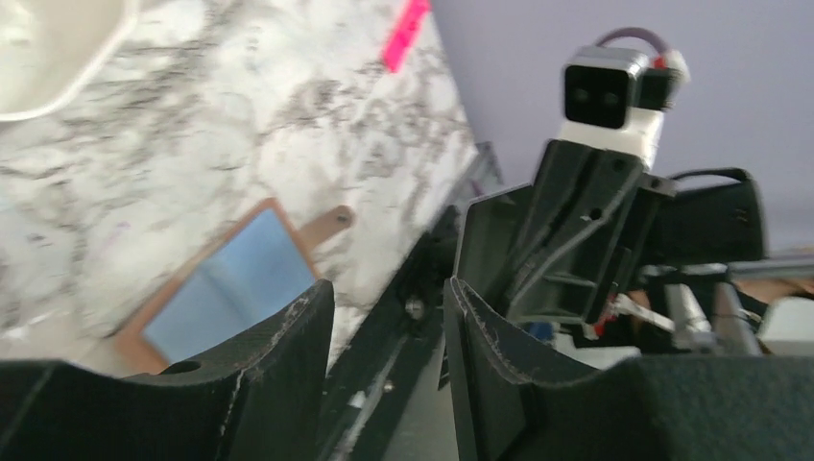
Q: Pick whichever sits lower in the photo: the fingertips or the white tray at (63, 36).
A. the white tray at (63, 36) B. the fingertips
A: B. the fingertips
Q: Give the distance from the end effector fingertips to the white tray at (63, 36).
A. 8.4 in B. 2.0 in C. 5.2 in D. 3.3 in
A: A. 8.4 in
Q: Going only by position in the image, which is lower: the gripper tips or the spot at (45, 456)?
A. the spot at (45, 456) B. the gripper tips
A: A. the spot at (45, 456)
